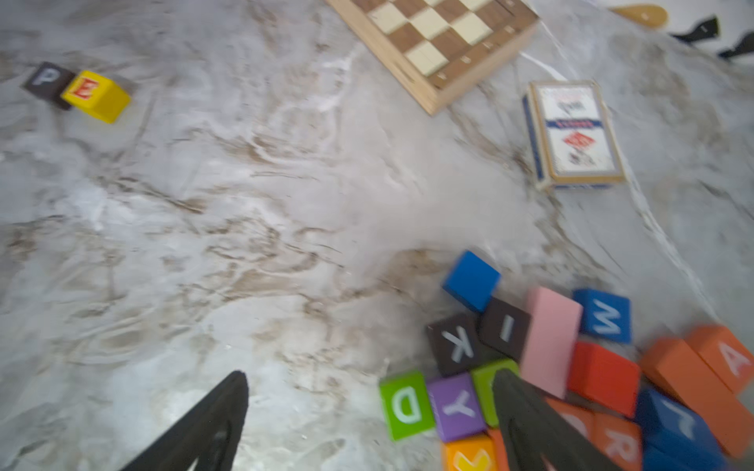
Prompt: To tow the plain blue block near [469, 283] over to the orange block near [674, 367], which way should the robot drag it, left or right?
Response: right

Prompt: Copying the photo's arrangement of the plain blue block near [469, 283] and the orange block near [674, 367] onto a shelf, which side would the plain blue block near [469, 283] occupy, right or left?
Response: left

